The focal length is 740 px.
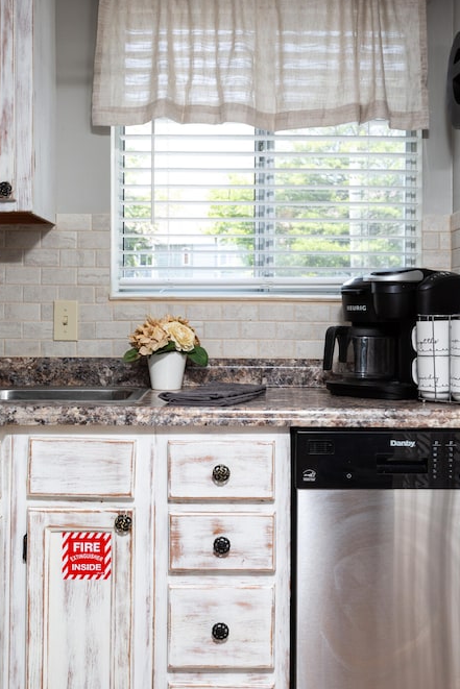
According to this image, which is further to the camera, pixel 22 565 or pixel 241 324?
pixel 241 324

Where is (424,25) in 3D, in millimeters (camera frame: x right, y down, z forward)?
(643, -1058, 2400)

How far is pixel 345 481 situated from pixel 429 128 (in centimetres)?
131

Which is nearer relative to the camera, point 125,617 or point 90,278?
point 125,617

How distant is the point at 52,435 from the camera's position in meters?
1.90

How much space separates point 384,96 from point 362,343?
863mm

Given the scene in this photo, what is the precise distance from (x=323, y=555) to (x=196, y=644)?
1.29 ft

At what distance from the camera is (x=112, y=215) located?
252 cm

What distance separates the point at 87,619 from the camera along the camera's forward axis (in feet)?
6.18

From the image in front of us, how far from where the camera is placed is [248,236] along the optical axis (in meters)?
2.54

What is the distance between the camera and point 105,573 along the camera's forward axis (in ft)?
6.16

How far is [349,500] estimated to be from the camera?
6.00ft

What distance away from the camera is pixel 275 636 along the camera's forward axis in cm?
188

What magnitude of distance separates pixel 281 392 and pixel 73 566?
814 mm

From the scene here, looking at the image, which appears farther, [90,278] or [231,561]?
[90,278]

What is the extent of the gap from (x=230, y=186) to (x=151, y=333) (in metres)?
0.62

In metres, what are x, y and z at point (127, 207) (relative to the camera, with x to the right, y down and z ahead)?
(-0.36, -0.48, 2.57)

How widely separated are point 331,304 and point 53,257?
96 centimetres

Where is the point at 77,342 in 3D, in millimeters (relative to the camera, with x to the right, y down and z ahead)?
(-518, -8, 2535)

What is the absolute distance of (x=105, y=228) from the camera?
2.52m

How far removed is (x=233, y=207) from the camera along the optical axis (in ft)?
8.39
